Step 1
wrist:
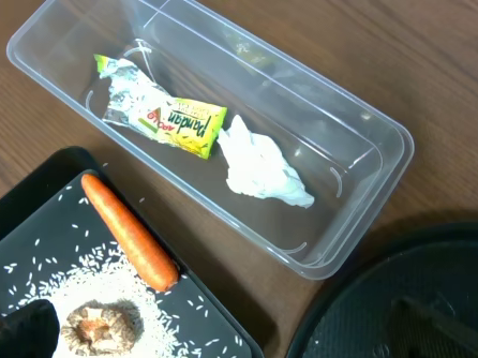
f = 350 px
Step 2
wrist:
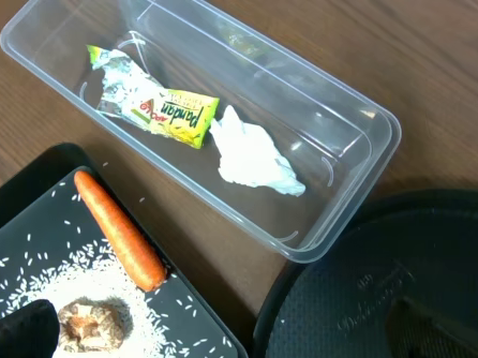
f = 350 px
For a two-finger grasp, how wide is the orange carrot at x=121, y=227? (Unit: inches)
About 1.0in.
